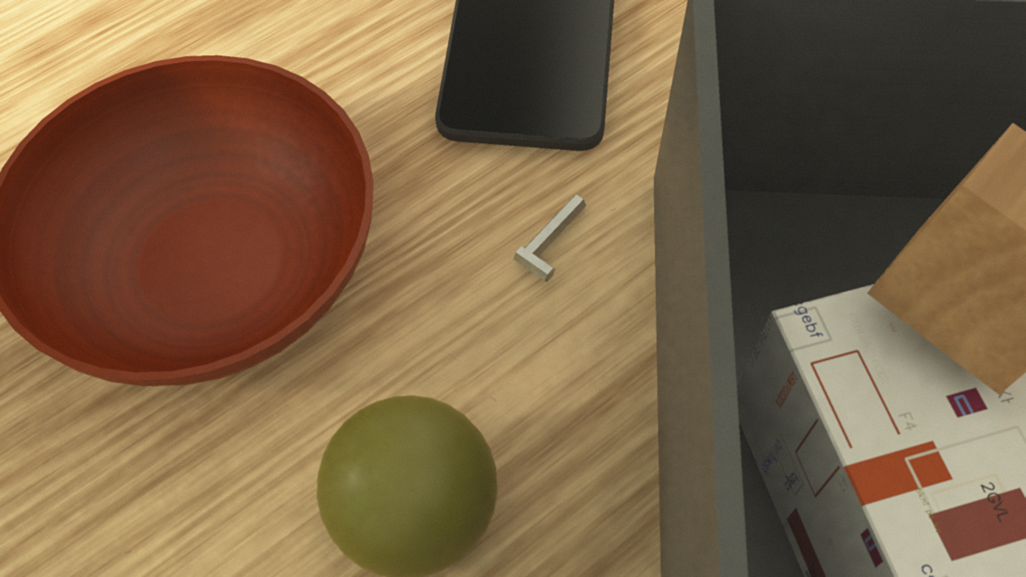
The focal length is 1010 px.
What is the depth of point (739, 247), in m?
0.434
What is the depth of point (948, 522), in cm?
29.7
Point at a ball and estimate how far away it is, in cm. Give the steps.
Position in the image: (406, 486)
Edges: (317, 486), (496, 486)
Apparent size = 496 − 317 = 179 px
True size ≈ 6.0 cm
Distance from the camera = focal length × true size / apparent size = 1010 × 6.0 / 179 = 33.9 cm
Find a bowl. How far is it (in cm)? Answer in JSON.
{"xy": [182, 220], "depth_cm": 44.2}
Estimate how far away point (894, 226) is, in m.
0.438
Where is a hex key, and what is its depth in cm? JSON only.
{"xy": [547, 238], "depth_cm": 43.3}
